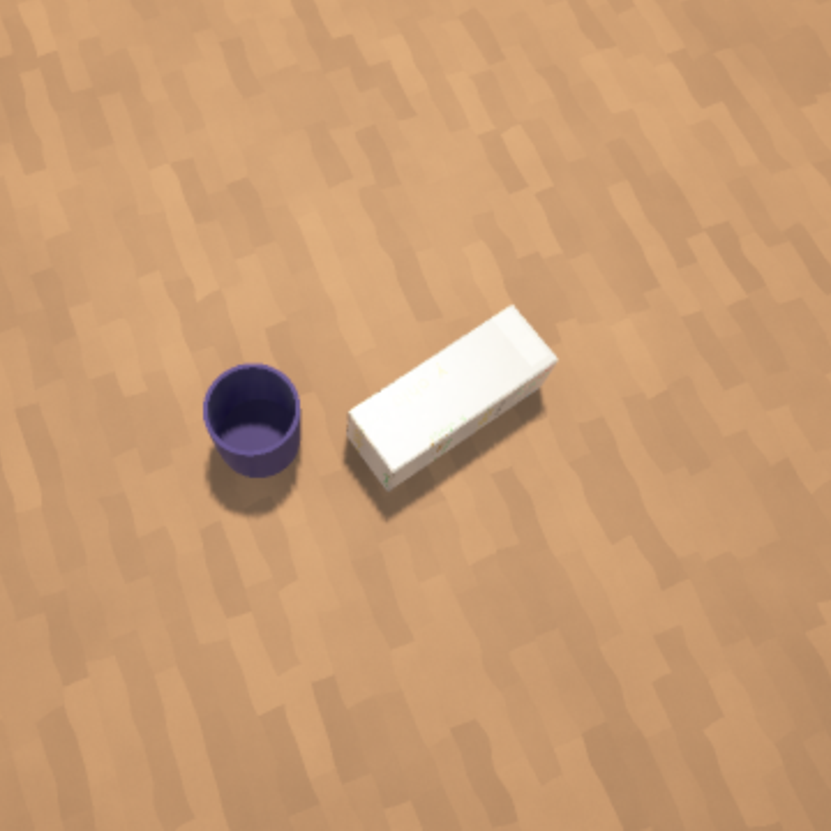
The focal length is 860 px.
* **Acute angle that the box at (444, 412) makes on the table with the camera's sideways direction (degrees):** 36
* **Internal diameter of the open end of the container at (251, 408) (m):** 0.028
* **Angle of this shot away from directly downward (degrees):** 19
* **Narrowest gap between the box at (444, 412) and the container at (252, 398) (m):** 0.015
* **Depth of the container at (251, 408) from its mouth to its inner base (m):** 0.029
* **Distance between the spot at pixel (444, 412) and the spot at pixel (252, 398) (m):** 0.070
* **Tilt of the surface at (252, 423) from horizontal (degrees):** 0
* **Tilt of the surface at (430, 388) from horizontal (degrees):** 0
